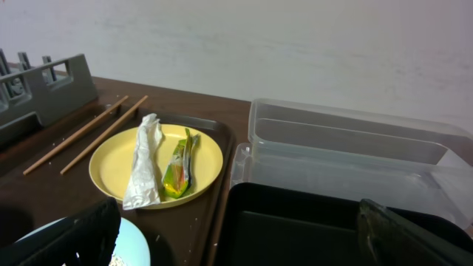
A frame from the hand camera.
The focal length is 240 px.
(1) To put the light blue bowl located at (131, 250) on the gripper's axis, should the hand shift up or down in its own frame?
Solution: Down.
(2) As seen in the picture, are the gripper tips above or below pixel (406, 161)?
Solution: Below.
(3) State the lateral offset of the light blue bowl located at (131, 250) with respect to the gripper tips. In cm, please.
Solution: Left by 9.2 cm.
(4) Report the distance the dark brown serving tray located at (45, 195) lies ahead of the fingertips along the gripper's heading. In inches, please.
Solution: 6.4 in.
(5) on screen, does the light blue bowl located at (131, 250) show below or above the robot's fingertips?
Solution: Below.
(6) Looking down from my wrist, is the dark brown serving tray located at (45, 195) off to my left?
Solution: Yes.
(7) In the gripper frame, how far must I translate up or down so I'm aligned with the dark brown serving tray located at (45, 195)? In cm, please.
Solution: Down by 12.3 cm.
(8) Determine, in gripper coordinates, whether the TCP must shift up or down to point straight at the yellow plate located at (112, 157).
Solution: Down.
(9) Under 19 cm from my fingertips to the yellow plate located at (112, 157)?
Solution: No.
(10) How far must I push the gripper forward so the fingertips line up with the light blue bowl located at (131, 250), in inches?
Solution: 3.0 in.
